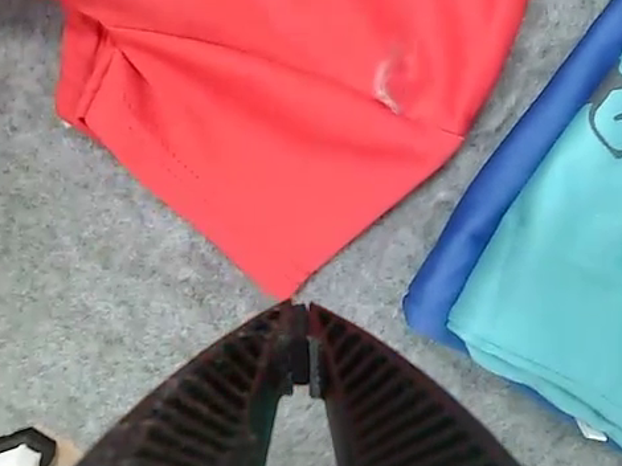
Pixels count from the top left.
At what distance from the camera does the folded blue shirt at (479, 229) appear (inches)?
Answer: 9.3
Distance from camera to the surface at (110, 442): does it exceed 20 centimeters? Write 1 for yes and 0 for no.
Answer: 0
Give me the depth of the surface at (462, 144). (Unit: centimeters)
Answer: 24.9
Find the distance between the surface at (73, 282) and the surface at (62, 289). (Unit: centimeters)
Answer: 0.5
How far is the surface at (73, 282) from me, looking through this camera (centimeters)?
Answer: 25.9
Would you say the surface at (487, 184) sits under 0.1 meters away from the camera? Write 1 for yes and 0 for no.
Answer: 0
